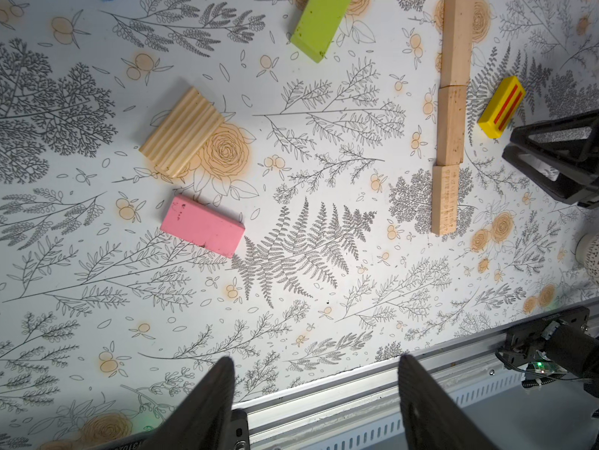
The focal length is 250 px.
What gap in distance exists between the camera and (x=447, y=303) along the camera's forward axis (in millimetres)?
334

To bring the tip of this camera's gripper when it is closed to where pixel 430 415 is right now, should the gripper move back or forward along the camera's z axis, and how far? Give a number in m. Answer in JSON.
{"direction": "back", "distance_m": 0.027}

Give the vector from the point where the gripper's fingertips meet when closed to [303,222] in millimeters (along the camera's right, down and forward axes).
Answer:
(0, -52, 156)

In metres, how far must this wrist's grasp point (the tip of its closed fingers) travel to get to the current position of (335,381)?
0.255

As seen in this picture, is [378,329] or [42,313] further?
[378,329]

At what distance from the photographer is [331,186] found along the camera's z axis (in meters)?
0.252

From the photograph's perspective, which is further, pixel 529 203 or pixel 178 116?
pixel 529 203

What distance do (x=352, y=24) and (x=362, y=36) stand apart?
0.014 metres

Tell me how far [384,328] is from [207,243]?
234 mm

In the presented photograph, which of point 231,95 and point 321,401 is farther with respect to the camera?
point 321,401

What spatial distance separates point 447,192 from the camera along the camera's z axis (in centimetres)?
27.5

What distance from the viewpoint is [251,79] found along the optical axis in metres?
0.211

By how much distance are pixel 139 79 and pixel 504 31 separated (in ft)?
1.202

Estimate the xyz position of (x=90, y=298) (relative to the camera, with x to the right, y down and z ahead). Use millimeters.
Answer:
(-171, 57, 217)

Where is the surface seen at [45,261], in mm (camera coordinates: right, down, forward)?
(-193, 26, 203)

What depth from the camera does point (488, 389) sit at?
40.3 cm

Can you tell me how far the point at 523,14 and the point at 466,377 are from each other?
45.5 cm

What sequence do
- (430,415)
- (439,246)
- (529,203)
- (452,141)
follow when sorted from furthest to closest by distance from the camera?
(529,203) → (439,246) → (452,141) → (430,415)

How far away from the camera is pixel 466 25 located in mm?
236

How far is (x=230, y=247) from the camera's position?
22.3cm

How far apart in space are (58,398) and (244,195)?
0.744 feet

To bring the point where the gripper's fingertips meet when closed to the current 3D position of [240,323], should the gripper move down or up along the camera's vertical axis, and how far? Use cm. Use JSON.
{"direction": "down", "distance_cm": 4.3}

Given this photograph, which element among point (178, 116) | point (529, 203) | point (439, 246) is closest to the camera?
point (178, 116)

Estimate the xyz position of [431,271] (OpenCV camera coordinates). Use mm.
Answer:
(169, 56, 313)

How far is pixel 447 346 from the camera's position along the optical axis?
1.163 ft

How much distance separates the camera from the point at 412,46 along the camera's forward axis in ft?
0.792

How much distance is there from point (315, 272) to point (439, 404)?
0.202 meters
